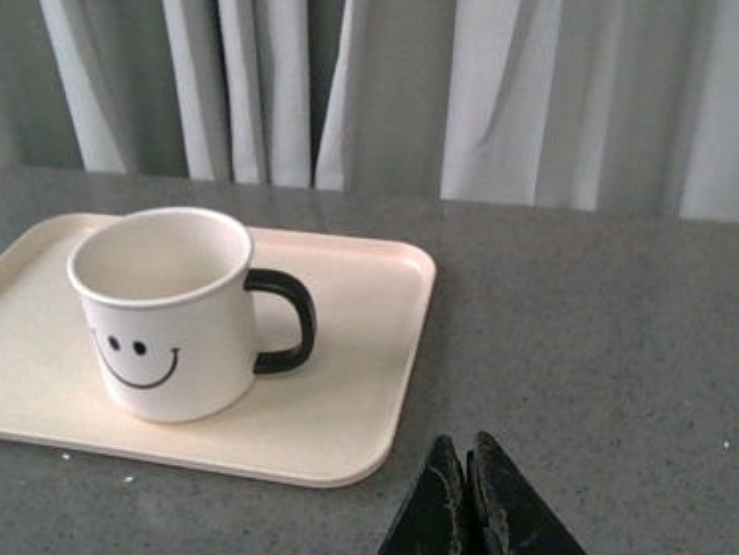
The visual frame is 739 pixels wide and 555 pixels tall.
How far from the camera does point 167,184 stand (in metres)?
0.695

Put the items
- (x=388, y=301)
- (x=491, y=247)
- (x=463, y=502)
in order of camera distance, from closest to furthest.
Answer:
1. (x=463, y=502)
2. (x=388, y=301)
3. (x=491, y=247)

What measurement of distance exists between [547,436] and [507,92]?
269mm

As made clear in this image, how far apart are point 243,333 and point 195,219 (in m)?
0.075

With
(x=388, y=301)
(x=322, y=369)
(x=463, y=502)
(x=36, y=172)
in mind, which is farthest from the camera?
(x=36, y=172)

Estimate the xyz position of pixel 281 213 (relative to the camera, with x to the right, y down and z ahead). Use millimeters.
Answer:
(-71, -51, 644)

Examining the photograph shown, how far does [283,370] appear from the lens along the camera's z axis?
1.486 ft

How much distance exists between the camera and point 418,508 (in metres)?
0.082

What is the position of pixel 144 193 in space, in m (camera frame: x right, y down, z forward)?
(-0.191, -0.071, 0.680)

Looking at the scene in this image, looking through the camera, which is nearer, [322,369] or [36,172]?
[322,369]

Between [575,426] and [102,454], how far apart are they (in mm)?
254

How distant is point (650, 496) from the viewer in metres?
0.387

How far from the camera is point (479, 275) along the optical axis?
1.844 feet

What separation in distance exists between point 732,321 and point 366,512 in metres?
0.283

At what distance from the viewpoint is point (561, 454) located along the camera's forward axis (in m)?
0.412

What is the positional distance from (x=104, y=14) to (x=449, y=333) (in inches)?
15.31

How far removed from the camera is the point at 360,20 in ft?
1.911

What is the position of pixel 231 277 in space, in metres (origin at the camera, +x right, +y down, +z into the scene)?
(-0.069, 0.000, 0.400)

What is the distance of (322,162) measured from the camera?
66.6 cm

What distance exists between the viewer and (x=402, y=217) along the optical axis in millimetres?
636

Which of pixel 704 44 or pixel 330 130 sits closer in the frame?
pixel 704 44

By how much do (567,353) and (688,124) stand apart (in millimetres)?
224

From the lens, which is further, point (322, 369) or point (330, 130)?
point (330, 130)
